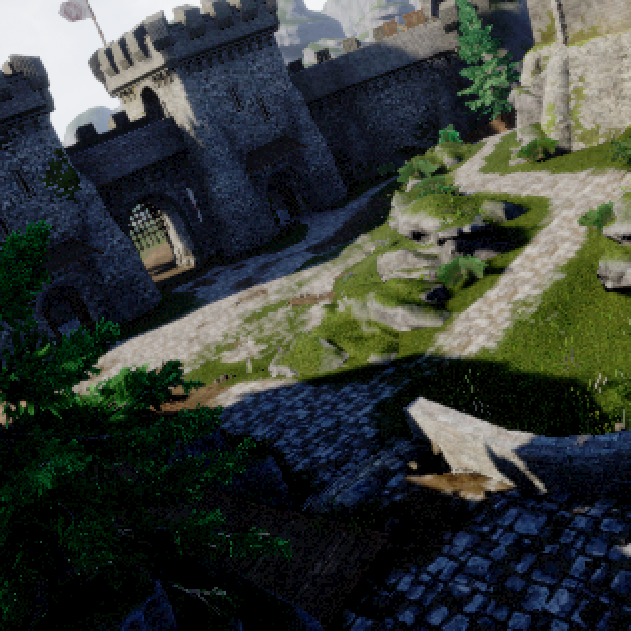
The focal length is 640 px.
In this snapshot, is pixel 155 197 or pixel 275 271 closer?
pixel 275 271

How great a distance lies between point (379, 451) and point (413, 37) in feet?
156

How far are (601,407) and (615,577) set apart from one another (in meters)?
6.89

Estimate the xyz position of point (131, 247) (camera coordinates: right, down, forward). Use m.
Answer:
(-12.70, -4.62, 44.35)

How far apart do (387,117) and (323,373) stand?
42130 mm

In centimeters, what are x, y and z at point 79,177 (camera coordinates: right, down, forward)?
(-1550, -899, 4237)

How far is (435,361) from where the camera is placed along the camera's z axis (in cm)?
1883

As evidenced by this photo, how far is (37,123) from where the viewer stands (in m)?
40.0

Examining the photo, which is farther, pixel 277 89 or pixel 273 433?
pixel 277 89

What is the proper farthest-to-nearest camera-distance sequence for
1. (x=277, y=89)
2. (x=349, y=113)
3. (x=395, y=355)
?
(x=349, y=113) → (x=277, y=89) → (x=395, y=355)

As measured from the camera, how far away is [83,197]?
4217 cm

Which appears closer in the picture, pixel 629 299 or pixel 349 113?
pixel 629 299

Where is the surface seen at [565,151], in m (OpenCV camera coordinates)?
(12.33, -8.05, 31.81)

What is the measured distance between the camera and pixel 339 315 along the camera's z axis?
78.4ft

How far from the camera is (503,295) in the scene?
2061cm

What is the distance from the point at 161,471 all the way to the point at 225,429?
1067cm

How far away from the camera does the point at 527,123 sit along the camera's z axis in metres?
34.9

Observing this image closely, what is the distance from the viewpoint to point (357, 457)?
52.1ft

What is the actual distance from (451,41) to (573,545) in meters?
51.8

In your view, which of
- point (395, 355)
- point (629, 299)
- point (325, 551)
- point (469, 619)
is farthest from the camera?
point (395, 355)

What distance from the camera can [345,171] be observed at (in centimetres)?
5918

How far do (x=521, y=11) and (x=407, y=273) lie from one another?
41.8 m

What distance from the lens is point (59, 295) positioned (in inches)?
1672
